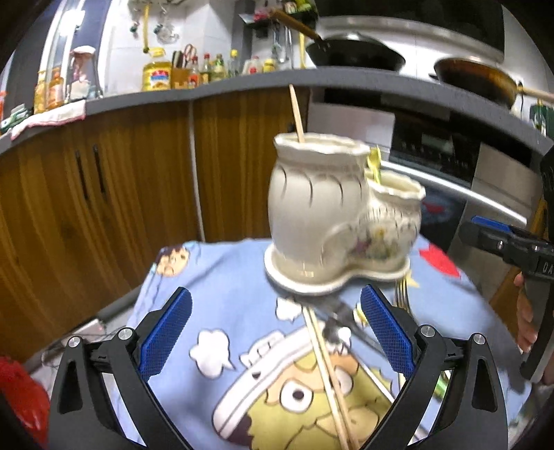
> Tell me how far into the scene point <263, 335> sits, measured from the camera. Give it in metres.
Approx. 0.174 m
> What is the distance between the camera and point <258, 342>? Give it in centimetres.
Approx. 16.7 cm
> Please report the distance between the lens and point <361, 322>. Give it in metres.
Approx. 0.187 m
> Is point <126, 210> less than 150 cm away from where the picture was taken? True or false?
True
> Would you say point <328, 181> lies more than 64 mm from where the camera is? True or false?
True
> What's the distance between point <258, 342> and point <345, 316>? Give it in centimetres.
Approx. 8.8 cm
